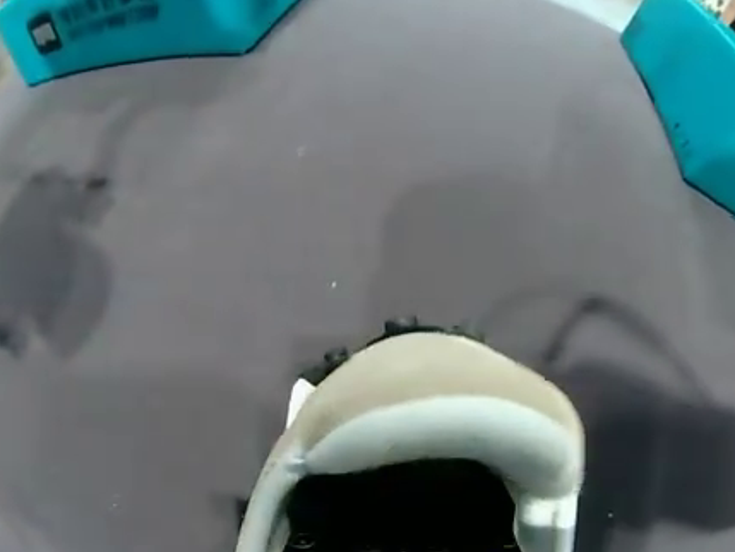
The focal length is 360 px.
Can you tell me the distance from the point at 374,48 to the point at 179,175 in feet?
0.59

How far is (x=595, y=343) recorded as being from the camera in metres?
0.17

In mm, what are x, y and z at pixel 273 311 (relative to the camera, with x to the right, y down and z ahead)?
(-45, 16, 168)

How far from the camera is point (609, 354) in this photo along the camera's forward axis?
16.9cm

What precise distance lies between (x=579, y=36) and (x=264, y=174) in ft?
1.37

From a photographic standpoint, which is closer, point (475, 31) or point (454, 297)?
point (454, 297)

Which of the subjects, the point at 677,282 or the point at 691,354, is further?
the point at 677,282

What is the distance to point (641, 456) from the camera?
0.476ft

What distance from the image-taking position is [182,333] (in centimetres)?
16.1

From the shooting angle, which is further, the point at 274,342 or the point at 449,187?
the point at 449,187

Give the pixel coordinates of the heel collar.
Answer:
(432, 410)

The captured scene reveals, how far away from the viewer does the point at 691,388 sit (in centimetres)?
16.2

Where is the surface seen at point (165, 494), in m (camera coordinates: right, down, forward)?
(-0.101, 0.101, 0.130)

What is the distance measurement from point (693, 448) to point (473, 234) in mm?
213

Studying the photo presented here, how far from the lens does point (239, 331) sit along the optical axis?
16.4cm

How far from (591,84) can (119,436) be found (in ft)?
1.51

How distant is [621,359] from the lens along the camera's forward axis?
168mm

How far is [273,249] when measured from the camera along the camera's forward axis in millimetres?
181
